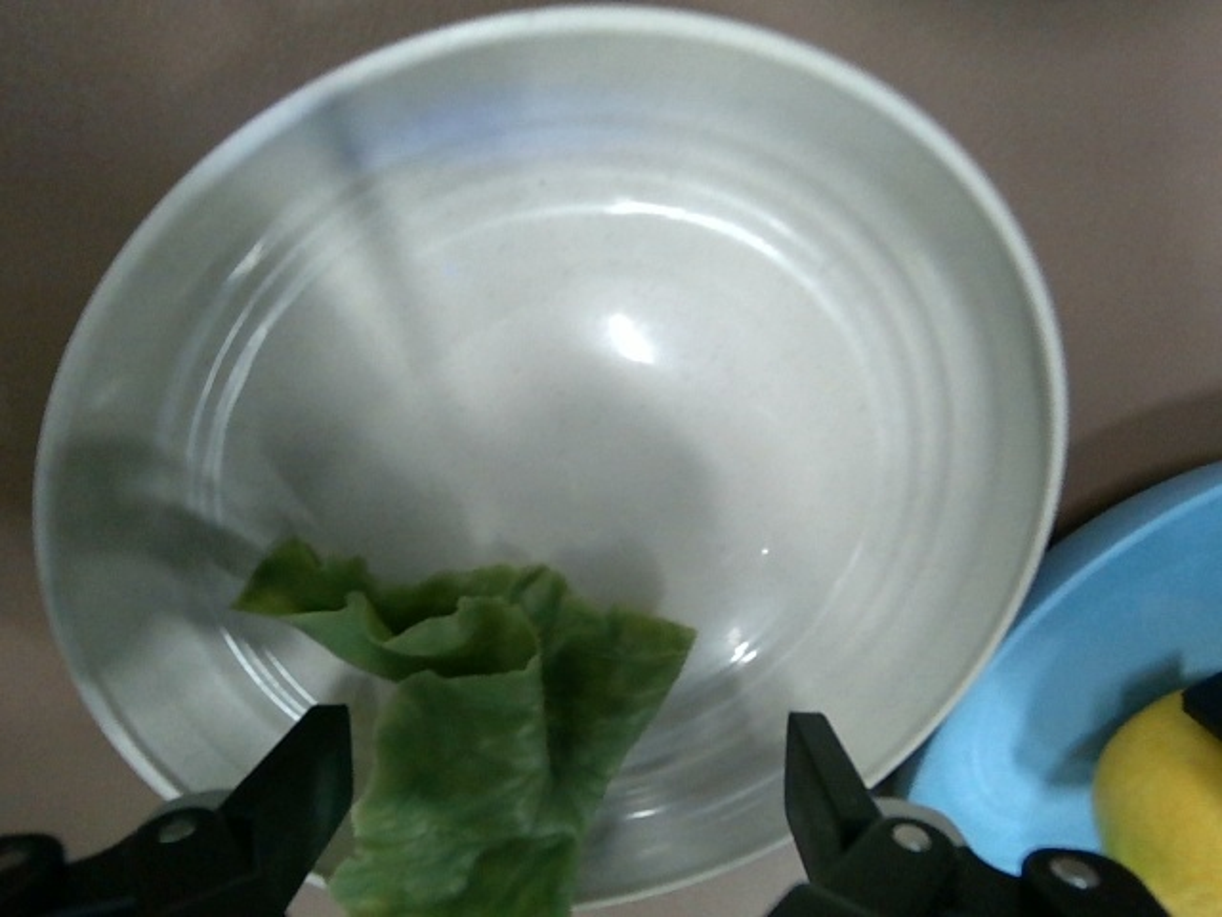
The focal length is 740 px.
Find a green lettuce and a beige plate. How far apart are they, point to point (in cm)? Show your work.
Green lettuce: at (499, 767), depth ≈ 16.1 cm
Beige plate: at (575, 287), depth ≈ 14.3 cm
Offset in the image plane ≈ 10.2 cm
Depth offset = 16.1 − 14.3 = 1.8 cm
Distance = √(offset in the image plane² + depth offset²) = √(10.2² + 1.8²) = 10.4 cm
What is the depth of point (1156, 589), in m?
0.217
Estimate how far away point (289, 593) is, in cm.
15.1
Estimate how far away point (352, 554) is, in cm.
15.8
